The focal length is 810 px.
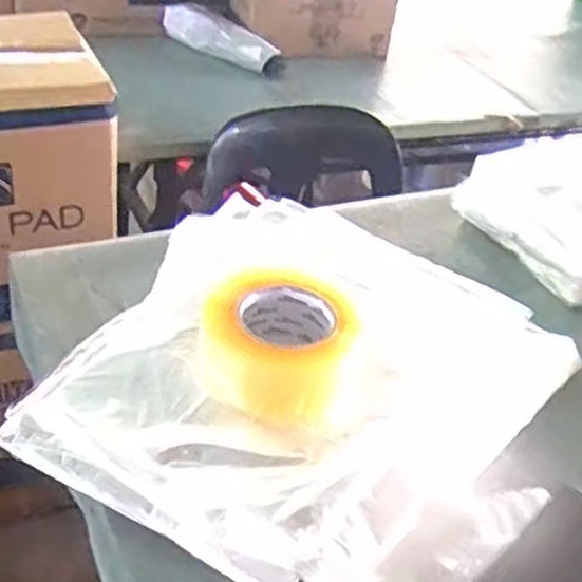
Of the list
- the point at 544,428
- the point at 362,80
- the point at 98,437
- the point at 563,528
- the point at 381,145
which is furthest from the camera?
the point at 362,80

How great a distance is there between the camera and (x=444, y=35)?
2.272 meters

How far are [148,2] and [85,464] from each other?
1566 mm

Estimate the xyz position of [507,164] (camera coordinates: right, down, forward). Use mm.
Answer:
(253, -145, 997)

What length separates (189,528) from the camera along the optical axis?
22.11 inches

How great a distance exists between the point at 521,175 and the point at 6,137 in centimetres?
73.5

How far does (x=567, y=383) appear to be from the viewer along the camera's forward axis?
2.597 ft

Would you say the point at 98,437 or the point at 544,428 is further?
the point at 544,428

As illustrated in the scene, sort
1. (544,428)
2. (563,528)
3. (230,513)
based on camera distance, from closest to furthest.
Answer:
1. (563,528)
2. (230,513)
3. (544,428)

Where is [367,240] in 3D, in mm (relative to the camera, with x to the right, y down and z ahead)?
(79, -51, 867)

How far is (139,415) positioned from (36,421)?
84mm

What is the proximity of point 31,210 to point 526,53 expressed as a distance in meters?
1.520

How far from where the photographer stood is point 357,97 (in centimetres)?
178.2

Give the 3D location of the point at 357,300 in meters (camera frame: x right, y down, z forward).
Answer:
(0.061, 0.010, 0.761)

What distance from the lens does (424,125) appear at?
164.3 centimetres

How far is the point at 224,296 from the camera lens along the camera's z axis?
2.123 feet

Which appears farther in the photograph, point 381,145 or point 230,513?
point 381,145

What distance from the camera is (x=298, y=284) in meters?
0.670

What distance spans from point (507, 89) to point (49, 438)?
1.619m

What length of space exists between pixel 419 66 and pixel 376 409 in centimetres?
148.3

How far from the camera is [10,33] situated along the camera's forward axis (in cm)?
143.1

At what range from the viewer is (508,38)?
2.410 m

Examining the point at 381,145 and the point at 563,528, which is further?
the point at 381,145
